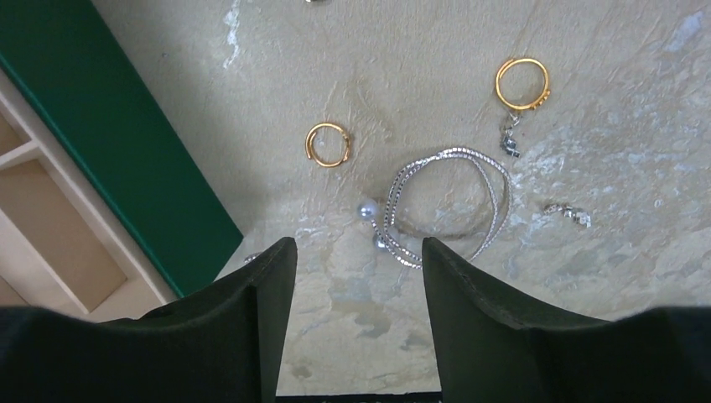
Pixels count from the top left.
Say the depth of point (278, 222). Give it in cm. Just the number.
19.6

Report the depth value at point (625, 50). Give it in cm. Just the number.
15.1

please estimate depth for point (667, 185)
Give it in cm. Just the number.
17.3

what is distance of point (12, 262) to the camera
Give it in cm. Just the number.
21.3

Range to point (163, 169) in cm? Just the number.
16.3

